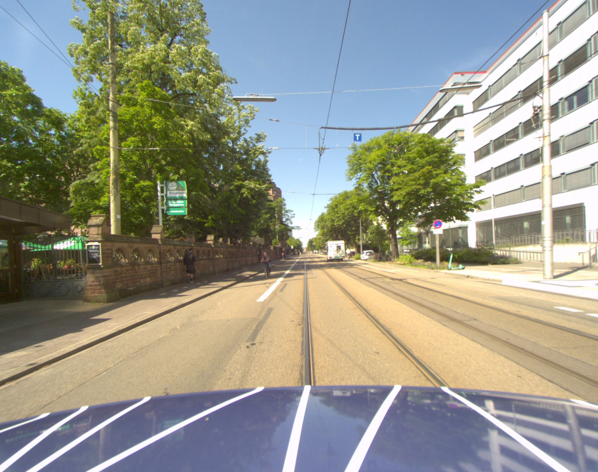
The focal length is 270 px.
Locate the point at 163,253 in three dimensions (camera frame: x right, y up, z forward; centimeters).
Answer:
(-618, -82, 1243)

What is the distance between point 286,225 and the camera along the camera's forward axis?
68.9 meters

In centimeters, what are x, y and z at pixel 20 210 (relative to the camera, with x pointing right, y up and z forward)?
(-778, 69, 781)

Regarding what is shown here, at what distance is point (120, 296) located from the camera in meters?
9.48

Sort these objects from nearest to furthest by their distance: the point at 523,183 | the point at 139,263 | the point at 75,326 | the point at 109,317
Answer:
the point at 75,326 → the point at 109,317 → the point at 139,263 → the point at 523,183

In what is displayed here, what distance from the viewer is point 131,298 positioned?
32.8 ft

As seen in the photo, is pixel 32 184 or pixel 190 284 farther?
pixel 32 184

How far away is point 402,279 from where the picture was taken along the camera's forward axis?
45.5 feet

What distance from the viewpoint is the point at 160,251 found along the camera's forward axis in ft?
40.1

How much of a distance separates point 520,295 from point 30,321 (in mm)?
14210

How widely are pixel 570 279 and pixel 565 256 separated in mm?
9259

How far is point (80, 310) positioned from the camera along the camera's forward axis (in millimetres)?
8170

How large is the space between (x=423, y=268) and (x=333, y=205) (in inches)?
1194

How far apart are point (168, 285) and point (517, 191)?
1261 inches

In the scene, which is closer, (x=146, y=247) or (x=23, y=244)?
(x=23, y=244)

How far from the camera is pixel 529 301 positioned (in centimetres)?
748

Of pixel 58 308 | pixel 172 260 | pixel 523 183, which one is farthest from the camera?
pixel 523 183

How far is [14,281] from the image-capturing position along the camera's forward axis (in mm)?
8653

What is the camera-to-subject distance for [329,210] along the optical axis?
56625 millimetres

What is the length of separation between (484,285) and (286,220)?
208 feet

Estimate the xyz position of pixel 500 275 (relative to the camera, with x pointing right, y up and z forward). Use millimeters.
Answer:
(10237, -2026, 13068)

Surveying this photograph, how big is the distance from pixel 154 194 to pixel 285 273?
11237mm

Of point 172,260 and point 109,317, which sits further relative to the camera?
point 172,260
